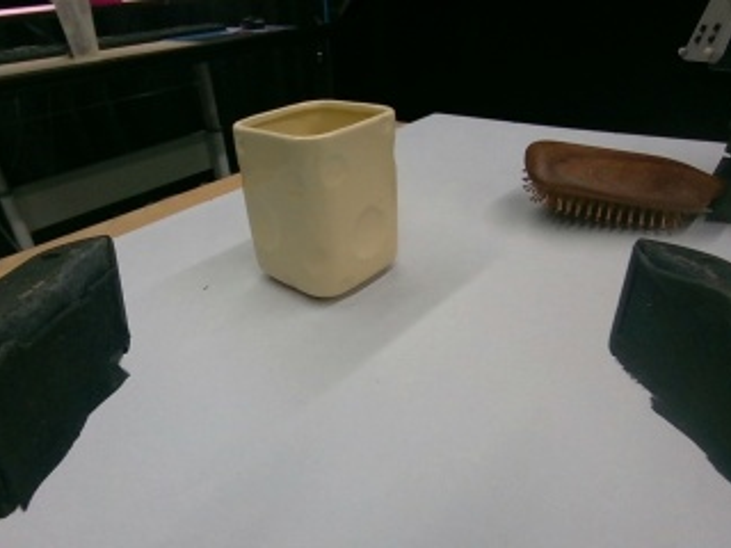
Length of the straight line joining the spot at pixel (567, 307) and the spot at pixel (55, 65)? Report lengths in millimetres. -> 1237 mm
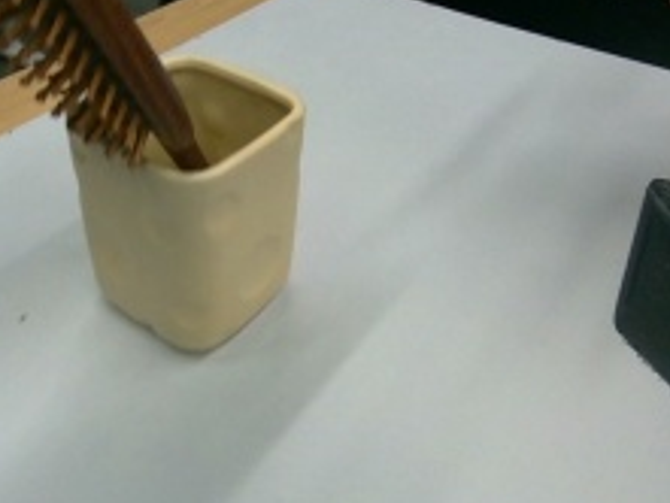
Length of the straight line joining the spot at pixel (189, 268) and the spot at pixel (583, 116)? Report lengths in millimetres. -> 366 mm
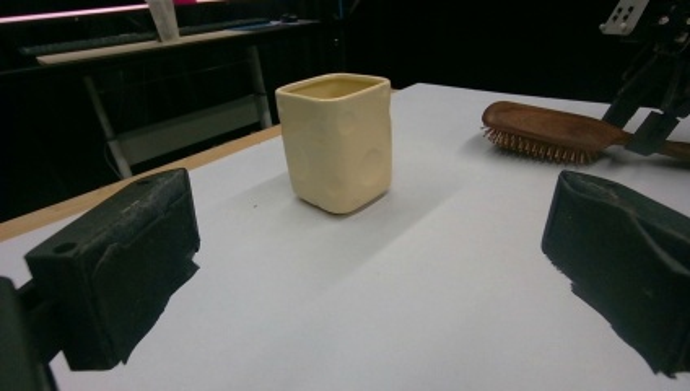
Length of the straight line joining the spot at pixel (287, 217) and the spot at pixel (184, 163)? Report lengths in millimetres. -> 267 mm
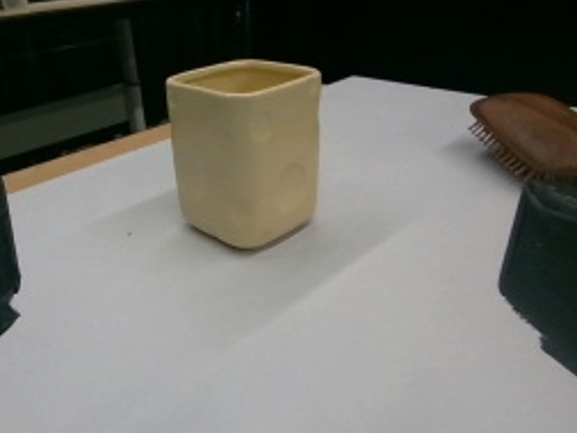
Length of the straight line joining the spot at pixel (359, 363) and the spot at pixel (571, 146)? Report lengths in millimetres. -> 276 mm
